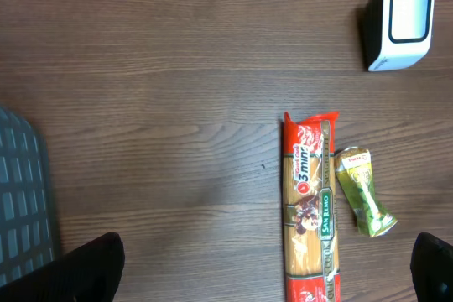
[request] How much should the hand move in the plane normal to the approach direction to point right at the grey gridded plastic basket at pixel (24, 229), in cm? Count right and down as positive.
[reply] [-25.0, 12.6]
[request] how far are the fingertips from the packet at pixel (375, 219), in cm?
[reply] 35.1
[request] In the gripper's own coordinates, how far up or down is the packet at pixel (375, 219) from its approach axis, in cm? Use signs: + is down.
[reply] 19.2
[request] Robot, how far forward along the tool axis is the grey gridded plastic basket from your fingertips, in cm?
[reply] 14.7
